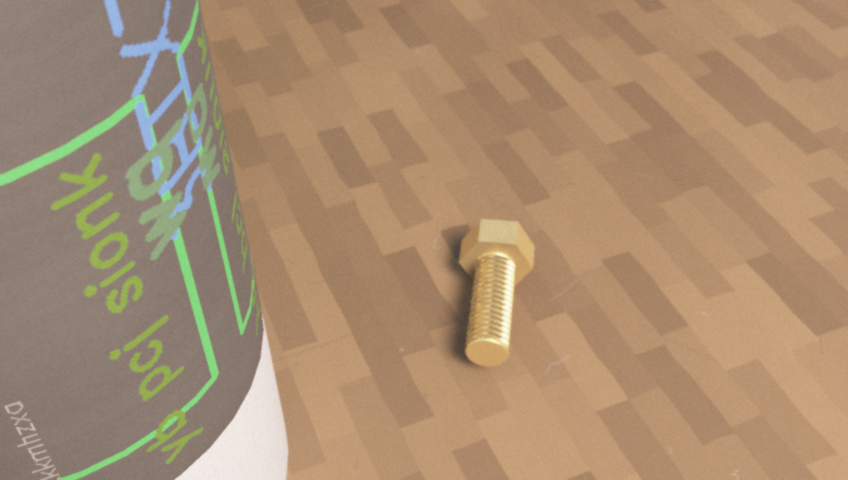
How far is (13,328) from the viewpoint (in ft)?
0.385

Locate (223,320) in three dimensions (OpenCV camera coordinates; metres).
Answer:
(-0.032, 0.013, 0.150)

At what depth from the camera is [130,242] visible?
0.402ft

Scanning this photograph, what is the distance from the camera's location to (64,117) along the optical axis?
0.346 feet

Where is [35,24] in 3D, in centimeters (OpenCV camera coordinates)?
(-4.0, -2.2, 9.8)

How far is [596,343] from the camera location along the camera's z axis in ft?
0.737

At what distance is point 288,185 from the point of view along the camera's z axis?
266mm

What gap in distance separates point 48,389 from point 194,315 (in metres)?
0.023

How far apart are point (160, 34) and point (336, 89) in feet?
0.604

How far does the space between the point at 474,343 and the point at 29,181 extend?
4.79 inches

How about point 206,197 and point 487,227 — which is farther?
point 487,227

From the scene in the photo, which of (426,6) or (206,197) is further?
(426,6)

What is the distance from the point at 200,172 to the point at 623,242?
0.143 meters

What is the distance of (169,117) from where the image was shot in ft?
0.398

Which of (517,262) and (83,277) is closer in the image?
(83,277)

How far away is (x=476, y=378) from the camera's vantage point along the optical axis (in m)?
0.218

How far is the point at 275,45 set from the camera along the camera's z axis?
316mm
